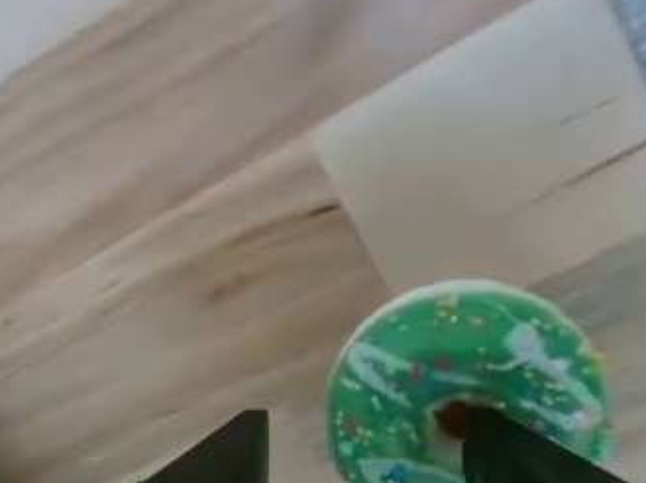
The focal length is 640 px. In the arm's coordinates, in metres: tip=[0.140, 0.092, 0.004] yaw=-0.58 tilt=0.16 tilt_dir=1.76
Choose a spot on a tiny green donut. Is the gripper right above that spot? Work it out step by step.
Tiny green donut: pixel (466, 413)
Going straight down, the gripper lands at: (372, 433)
Error right in the picture ≈ 0.016 m
Error up in the picture ≈ 0.005 m
Picture right, in the arm's axes = (cos(yaw), sin(yaw)) = (cos(-0.58), sin(-0.58)) = (0.836, -0.548)
Picture up, in the arm's axes = (-sin(yaw), cos(yaw)) = (0.548, 0.836)
Move = error right × picture right + error up × picture up = 0.016 × (0.836, -0.548) + 0.005 × (0.548, 0.836) = (0.016, -0.005) m
Target = tip + move = (0.140, 0.092) + (0.016, -0.005) = (0.156, 0.087) m
Length of the move = √(0.016² + (-0.005)²) = 0.017 m
Lined up (within 0.02 m)? 0.017 < 0.02, so yes
